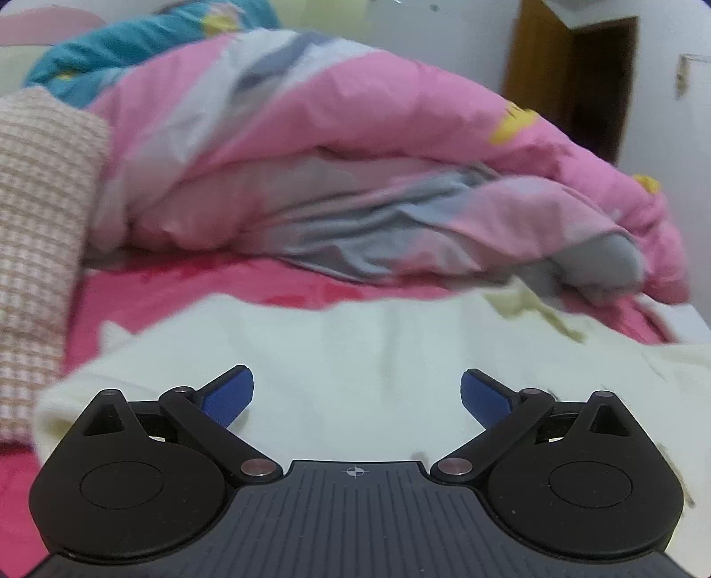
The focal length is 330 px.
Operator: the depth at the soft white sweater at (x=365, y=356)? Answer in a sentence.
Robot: I'd say 23.6 cm.
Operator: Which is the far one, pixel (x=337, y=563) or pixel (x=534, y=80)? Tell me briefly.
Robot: Pixel (x=534, y=80), by depth.
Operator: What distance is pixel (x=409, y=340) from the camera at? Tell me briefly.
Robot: Approximately 26.1 cm.
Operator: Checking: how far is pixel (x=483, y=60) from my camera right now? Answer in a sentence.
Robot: Pixel (x=483, y=60) sits about 181.6 cm away.
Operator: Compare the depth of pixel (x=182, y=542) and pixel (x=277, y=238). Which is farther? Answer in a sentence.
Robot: Pixel (x=277, y=238) is further.
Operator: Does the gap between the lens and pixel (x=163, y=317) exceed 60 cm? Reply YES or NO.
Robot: NO
